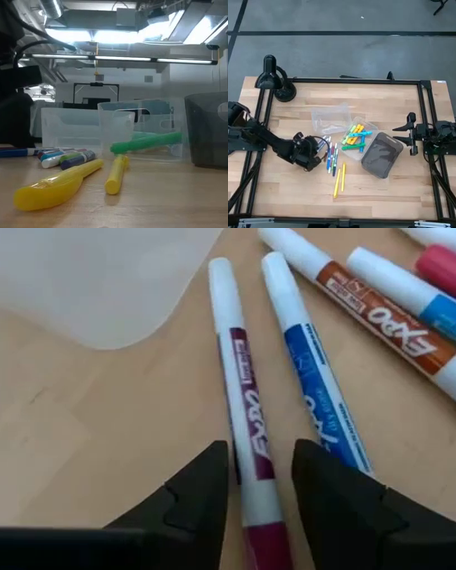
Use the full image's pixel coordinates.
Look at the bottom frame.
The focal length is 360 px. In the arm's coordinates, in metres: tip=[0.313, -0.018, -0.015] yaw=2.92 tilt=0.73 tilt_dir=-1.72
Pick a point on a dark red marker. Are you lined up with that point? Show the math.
Dark red marker: pixel (238, 396)
Spot straight below the gripper: (250, 457)
Offset right in the picture ~ -0.004 m
Offset up in the picture ~ 0.016 m
Picture right, in the arm's axes = (cos(yaw), sin(yaw)) = (cos(2.92), sin(2.92)) = (-0.976, 0.220)
Picture up, in the arm's axes = (-sin(yaw), cos(yaw)) = (-0.220, -0.976)
Move = offset right * picture right + offset up * picture up = -0.004 * (-0.976, 0.220) + 0.016 * (-0.220, -0.976) = (0.000, -0.016) m
New position = tip + move = (0.313, -0.018) + (0.000, -0.016) = (0.313, -0.034) m
Distance to move = sqrt(0.000**2 + (-0.016)**2) = 0.016 m
Lined up (within 0.02 m)? 0.016 < 0.02, so yes
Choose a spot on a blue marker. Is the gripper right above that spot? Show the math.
Blue marker: pixel (315, 391)
Spot straight below the gripper: (250, 457)
Offset right in the picture ~ 0.019 m
Offset up in the picture ~ 0.016 m
Picture right, in the arm's axes = (cos(yaw), sin(yaw)) = (cos(2.92), sin(2.92)) = (-0.976, 0.220)
Picture up, in the arm's axes = (-sin(yaw), cos(yaw)) = (-0.220, -0.976)
Move = offset right * picture right + offset up * picture up = 0.019 * (-0.976, 0.220) + 0.016 * (-0.220, -0.976) = (-0.022, -0.011) m
New position = tip + move = (0.313, -0.018) + (-0.022, -0.011) = (0.291, -0.029) m
Distance to move = sqrt((-0.022)**2 + (-0.011)**2) = 0.025 m
Lined up (within 0.02 m)? 0.025 >= 0.02, so no
